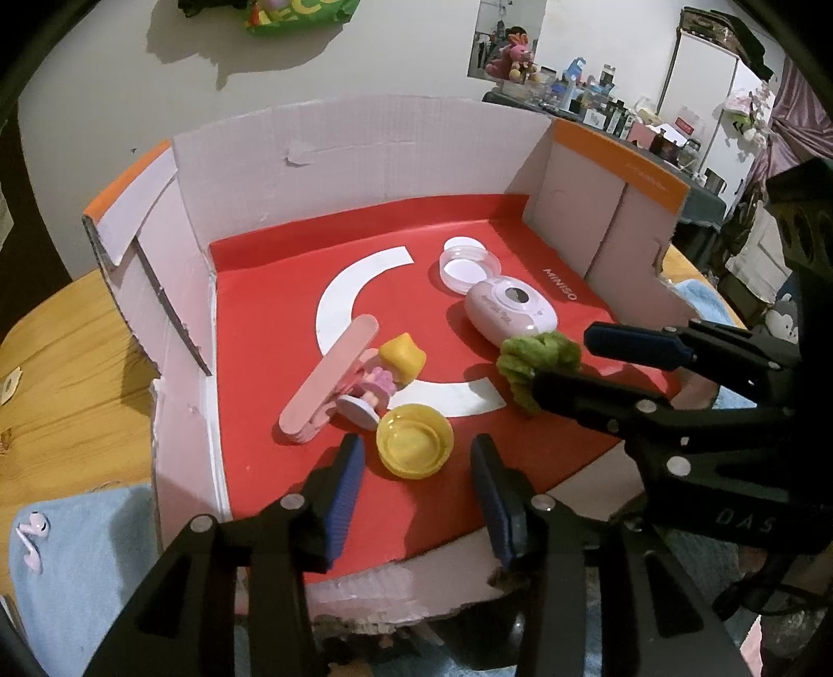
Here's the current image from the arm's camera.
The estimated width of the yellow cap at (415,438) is 3 cm.
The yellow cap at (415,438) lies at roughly 13 cm from the camera.
